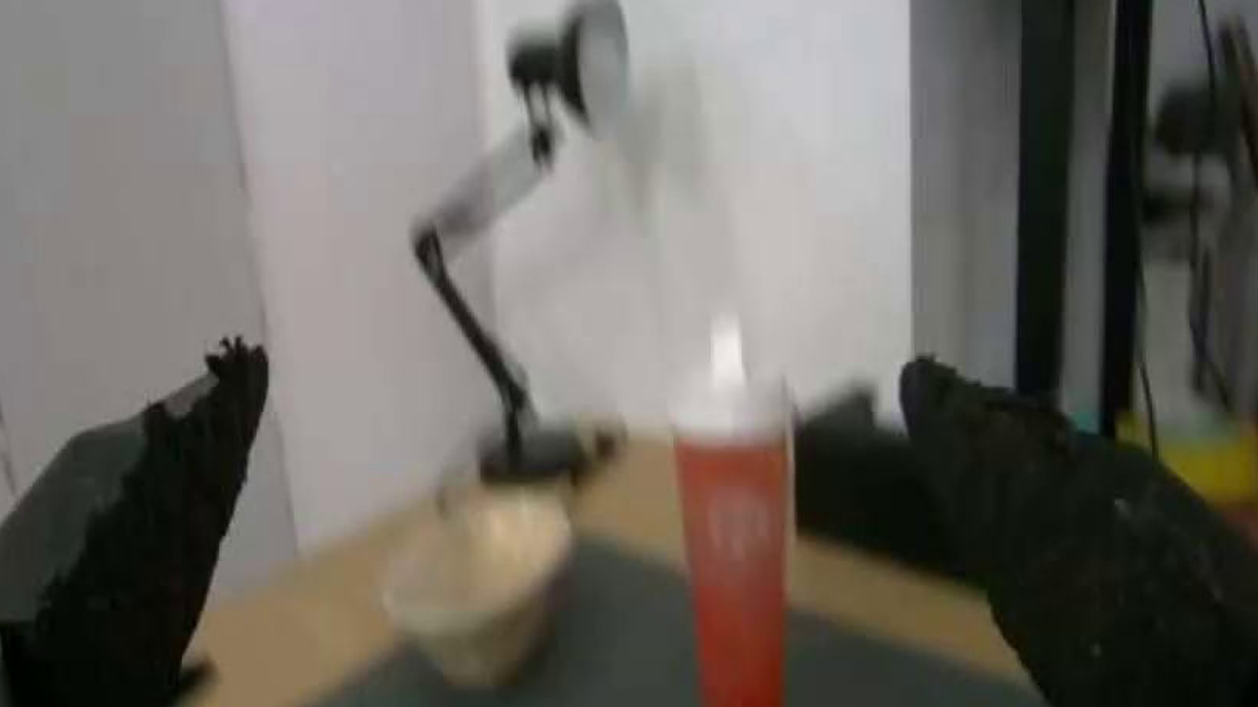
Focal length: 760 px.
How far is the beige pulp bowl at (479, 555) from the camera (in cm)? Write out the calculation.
Actual span ≈ 17.1 cm
Opposite edges: (442, 673), (499, 492)
Span in pixels = √((499 - 442)² + (673 - 492)²) = 190 px
Depth = focal length × actual span / span in pixels = 760 × 17.1 / 190 = 68.4 cm
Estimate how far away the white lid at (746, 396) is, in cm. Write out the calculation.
Actual span ≈ 6.5 cm
Opposite edges: (697, 371), (786, 417)
Span in pixels = √((786 - 697)² + (417 - 371)²) = 100 px
Depth = focal length × actual span / span in pixels = 760 × 6.5 / 100 = 49.4 cm
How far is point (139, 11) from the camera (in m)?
1.037
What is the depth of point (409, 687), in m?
0.624
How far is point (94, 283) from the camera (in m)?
1.038
